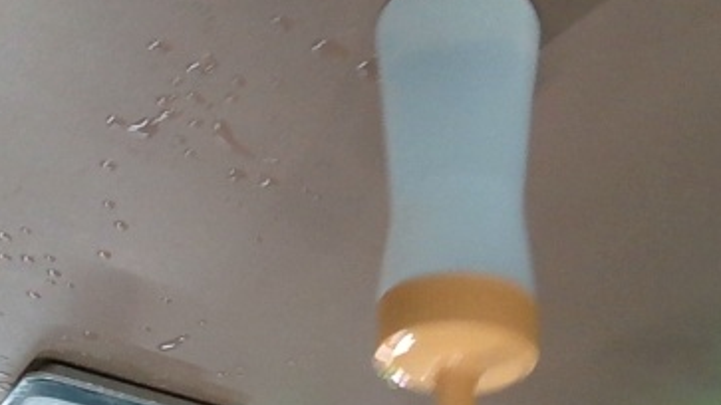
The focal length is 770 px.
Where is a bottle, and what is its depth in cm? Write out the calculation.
Location: (457, 34)
Edge pixels: (391, 233), (528, 234)
Apparent size = sqrt((528 - 391)**2 + (234 - 233)**2) = 137 px
Real size ~ 4.9 cm
Depth = focal length * real size / apparent size = 770 * 4.9 / 137 = 27.5 cm
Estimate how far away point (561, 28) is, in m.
0.34
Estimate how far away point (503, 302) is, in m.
0.24
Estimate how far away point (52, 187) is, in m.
0.46
